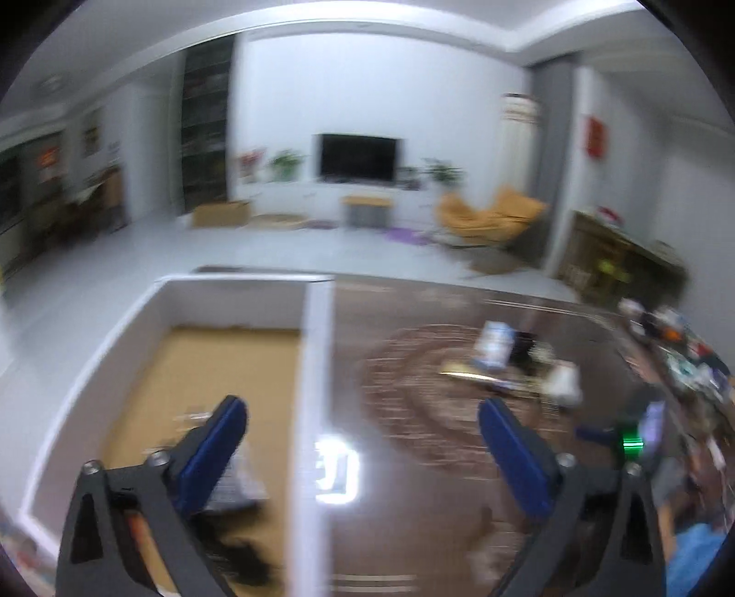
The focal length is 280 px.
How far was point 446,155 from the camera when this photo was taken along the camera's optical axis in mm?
2532

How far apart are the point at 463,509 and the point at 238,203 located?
118.56 inches

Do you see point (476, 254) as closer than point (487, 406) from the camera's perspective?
No

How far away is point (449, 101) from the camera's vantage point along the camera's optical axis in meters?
2.203

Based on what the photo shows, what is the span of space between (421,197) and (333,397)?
2.760m

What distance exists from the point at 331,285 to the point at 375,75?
111.95 inches

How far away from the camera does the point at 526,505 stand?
2.40 inches

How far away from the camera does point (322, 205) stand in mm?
2795

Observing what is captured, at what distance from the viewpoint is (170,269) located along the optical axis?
1.916 meters

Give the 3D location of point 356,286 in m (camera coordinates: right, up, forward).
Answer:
(-0.009, 0.076, 0.659)

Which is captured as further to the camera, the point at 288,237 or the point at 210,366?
the point at 288,237

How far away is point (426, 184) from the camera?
2733mm

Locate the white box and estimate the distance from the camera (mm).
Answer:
[315,368], 295 mm

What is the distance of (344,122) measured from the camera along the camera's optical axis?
2.426m

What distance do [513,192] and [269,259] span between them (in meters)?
2.211

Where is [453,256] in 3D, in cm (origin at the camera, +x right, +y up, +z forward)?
(81.0, 53.9, 234.4)

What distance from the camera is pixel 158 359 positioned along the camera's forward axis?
389 mm
